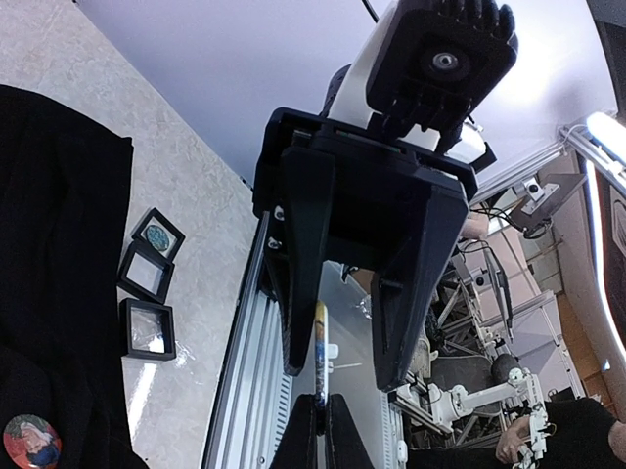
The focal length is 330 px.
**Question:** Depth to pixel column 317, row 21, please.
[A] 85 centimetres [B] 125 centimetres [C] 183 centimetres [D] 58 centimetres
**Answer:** D

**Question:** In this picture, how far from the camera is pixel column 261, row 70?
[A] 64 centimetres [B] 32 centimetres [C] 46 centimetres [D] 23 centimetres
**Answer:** A

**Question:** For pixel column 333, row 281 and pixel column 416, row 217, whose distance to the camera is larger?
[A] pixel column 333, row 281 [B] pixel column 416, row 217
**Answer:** A

